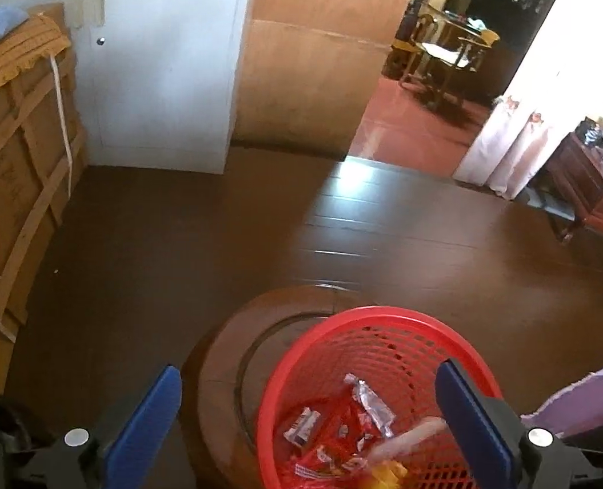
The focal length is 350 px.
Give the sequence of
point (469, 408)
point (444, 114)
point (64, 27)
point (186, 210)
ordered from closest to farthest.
point (469, 408)
point (64, 27)
point (186, 210)
point (444, 114)

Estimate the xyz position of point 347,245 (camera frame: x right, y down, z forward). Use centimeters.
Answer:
(14.5, 0.1, 110.7)

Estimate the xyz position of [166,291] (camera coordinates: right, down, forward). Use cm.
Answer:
(-34.4, 11.5, 84.2)

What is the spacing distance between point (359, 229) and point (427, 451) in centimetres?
92.1

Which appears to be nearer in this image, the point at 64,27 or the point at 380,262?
the point at 64,27

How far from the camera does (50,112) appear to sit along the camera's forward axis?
0.672 m

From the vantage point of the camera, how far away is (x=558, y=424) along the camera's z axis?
0.683ft

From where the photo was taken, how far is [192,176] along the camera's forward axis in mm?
1112

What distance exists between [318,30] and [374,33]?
20.7cm

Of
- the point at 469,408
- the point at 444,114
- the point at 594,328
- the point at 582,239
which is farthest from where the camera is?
the point at 444,114

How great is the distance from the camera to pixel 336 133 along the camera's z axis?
4.799ft

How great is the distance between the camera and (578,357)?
3.360ft

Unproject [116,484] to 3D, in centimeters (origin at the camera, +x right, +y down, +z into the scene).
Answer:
(-4.3, 5.4, 5.8)

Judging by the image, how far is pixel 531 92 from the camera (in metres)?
1.241

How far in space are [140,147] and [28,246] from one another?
0.492 meters

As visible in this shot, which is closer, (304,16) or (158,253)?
(158,253)

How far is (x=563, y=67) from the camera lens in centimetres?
109.0

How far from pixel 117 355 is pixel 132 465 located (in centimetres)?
77.2

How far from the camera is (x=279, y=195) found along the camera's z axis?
1.167 metres

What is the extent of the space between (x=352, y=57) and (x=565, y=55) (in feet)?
3.192

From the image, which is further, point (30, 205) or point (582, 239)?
point (582, 239)

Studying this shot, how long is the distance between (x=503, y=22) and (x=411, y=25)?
1.074 metres

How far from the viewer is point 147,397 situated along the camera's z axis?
84 mm
